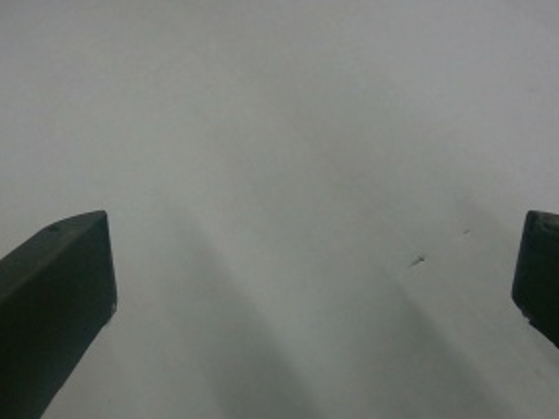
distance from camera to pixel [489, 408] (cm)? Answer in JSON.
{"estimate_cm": 11.2}

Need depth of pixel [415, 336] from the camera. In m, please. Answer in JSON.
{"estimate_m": 0.121}

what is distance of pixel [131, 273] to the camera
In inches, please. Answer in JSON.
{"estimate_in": 5.3}

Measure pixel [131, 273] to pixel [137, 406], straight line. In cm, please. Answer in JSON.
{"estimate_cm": 3.9}

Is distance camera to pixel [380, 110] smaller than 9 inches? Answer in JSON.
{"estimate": true}

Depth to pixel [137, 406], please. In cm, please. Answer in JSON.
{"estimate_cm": 11.8}

